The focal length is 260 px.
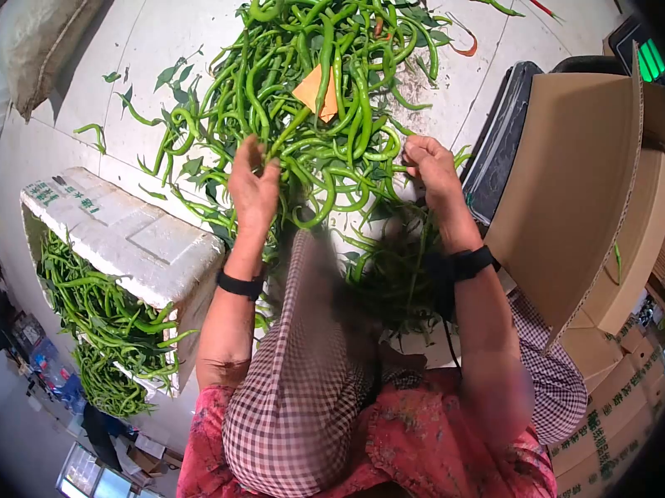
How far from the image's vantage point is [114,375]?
0.56 metres

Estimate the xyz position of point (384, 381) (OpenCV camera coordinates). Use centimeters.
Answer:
(8.4, 20.9, 35.6)

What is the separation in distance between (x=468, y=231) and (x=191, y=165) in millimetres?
519

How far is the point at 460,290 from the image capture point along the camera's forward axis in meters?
0.31

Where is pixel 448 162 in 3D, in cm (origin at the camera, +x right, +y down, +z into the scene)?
(16.2, -11.6, 31.2)

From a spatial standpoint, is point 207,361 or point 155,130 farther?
point 155,130

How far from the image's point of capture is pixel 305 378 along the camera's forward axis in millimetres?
198

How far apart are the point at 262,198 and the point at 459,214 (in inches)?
10.03

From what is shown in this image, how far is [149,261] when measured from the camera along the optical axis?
0.37m

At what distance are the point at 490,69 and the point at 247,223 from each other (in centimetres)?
55.7

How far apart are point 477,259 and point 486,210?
16.8cm

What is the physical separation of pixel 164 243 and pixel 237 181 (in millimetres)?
254

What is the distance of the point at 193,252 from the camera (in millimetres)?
456

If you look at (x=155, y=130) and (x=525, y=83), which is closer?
(x=525, y=83)

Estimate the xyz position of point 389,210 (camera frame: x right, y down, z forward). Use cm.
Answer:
(11.5, -7.6, 49.7)

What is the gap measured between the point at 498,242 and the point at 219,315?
1.479 feet

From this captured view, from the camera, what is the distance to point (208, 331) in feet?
1.02

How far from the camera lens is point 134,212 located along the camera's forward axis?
44.6 centimetres

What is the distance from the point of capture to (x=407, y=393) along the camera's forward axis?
27.0cm

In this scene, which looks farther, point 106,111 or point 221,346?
point 106,111

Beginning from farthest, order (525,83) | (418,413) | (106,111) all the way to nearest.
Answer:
(106,111) → (525,83) → (418,413)

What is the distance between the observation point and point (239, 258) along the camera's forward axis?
318mm

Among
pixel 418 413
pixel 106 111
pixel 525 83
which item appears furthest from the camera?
pixel 106 111
